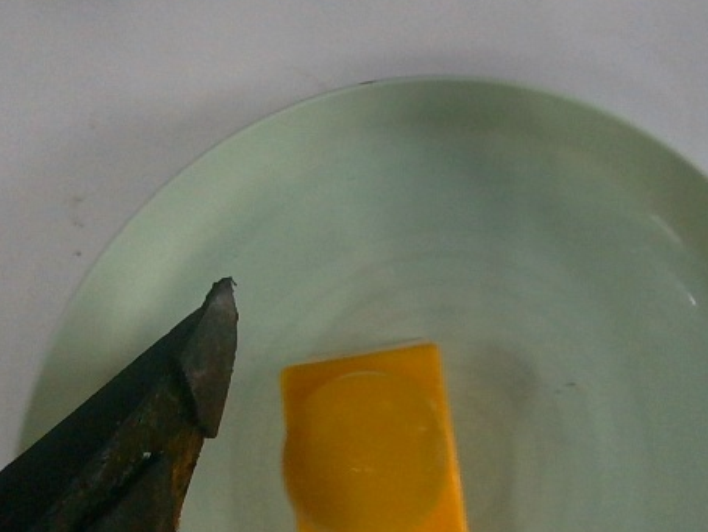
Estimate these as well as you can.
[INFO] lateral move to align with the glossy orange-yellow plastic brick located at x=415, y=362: left: 1.1 cm
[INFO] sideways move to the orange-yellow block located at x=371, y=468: left: 1.7 cm
